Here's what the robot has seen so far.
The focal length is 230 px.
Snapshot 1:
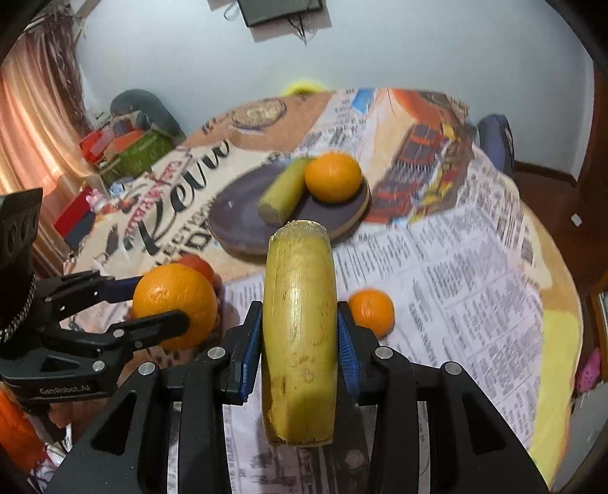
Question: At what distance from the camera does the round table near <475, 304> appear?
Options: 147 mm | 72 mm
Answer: 147 mm

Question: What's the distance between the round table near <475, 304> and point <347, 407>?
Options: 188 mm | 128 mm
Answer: 128 mm

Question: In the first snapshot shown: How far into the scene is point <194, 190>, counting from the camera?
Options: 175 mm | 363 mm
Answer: 363 mm

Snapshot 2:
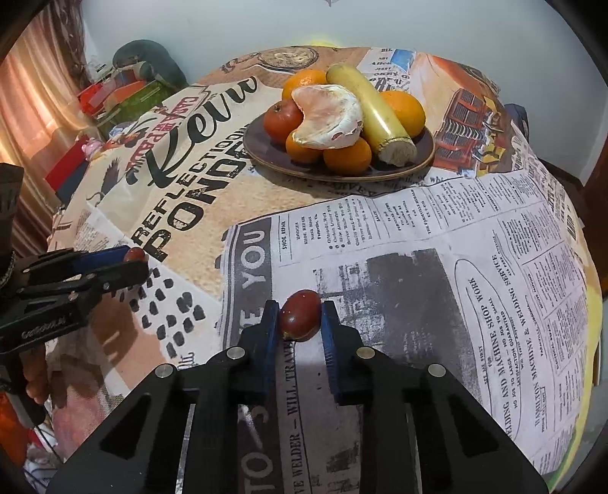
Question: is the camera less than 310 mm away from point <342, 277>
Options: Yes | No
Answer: Yes

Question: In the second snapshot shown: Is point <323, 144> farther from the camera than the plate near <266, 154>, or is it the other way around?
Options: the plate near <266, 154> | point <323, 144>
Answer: the plate near <266, 154>

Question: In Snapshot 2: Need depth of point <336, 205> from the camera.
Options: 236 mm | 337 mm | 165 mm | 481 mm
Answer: 165 mm

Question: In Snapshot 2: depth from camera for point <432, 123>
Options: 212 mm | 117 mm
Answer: 212 mm

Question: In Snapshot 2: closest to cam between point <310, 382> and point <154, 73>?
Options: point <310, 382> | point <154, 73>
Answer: point <310, 382>

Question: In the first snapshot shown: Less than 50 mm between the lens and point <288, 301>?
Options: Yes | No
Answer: No

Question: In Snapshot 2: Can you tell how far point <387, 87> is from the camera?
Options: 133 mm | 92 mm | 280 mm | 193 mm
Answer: 280 mm

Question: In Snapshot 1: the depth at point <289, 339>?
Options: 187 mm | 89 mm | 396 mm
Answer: 89 mm

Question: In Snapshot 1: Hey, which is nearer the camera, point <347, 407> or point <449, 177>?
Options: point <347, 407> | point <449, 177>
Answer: point <347, 407>

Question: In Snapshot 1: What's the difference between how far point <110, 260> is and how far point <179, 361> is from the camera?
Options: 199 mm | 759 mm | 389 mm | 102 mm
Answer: 102 mm

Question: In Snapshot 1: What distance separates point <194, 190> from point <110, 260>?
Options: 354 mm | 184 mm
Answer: 184 mm

